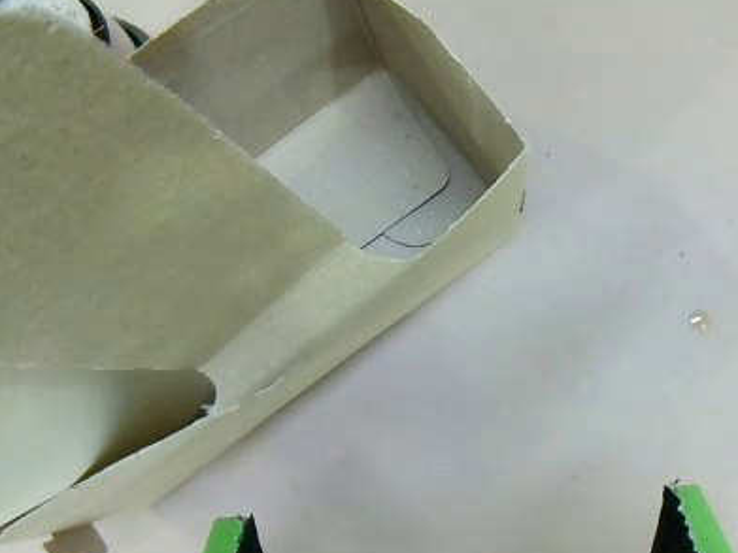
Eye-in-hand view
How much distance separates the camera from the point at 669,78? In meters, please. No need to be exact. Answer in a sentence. The camera sees the point at 669,78 at a depth of 0.24 m.
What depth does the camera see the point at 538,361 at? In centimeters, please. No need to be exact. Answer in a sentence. The camera is separated from the point at 538,361 by 23 cm.
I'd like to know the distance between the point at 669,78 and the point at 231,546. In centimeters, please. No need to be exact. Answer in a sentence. The distance of the point at 669,78 from the point at 231,546 is about 22 cm.
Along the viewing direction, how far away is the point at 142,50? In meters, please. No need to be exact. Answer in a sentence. Along the camera's viewing axis, the point at 142,50 is 0.18 m out.
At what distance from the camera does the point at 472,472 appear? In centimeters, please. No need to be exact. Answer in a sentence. Relative to the camera, the point at 472,472 sits at a depth of 23 cm.
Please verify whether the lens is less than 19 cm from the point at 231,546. Yes
